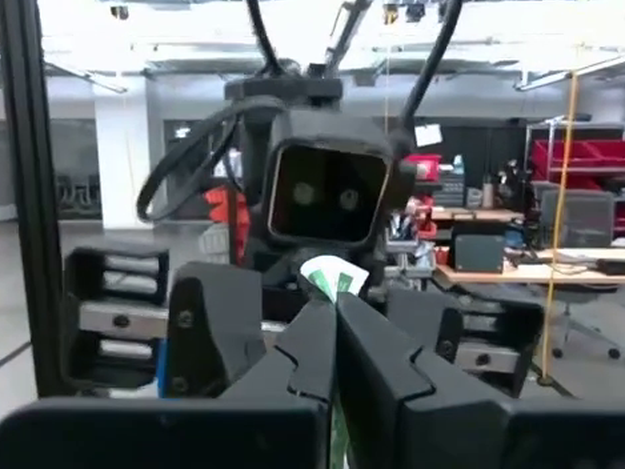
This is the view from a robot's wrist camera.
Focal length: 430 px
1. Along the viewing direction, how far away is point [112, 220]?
506 cm
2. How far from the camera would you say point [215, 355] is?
15 cm
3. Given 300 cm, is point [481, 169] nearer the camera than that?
No
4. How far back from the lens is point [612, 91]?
501 cm
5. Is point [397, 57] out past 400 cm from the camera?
Yes
